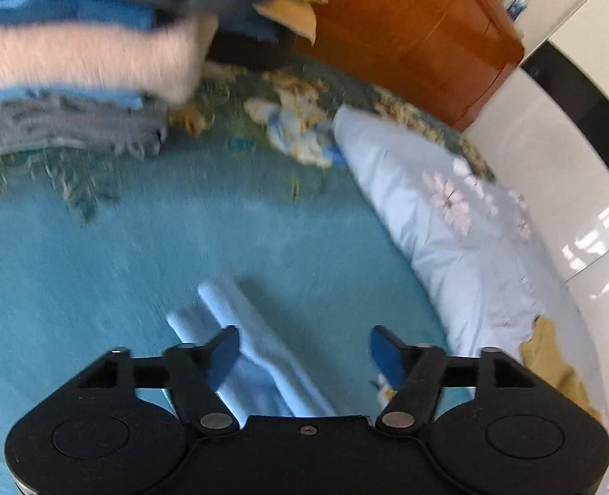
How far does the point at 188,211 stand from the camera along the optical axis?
26.3 cm

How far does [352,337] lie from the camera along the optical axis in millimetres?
289

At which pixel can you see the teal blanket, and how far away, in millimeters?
[96,276], 184 millimeters

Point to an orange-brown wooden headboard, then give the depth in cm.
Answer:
[408,39], 76.0 cm

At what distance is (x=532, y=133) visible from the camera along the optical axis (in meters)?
1.238

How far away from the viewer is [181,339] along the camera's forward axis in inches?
7.81

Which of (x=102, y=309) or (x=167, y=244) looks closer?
(x=102, y=309)

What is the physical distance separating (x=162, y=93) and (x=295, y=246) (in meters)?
0.195

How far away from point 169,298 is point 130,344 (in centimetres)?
4.7

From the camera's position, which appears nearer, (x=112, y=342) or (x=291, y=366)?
(x=112, y=342)

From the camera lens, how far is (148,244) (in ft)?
0.732

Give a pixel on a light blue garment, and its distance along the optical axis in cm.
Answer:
[259,351], 21.8 cm

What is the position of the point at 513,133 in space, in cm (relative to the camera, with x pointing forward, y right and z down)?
(132.5, 113.1, -62.6)

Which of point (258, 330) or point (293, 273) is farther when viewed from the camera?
point (293, 273)

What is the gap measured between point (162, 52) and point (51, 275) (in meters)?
0.177

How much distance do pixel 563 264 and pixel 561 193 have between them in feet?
1.172

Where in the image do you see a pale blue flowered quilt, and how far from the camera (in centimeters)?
[463,235], 42.3 centimeters

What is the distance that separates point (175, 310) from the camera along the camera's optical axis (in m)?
0.208

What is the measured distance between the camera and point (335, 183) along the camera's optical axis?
0.423 metres

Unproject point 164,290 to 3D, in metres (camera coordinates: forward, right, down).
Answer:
(0.211, -0.103, 0.031)

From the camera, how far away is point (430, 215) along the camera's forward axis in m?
0.392
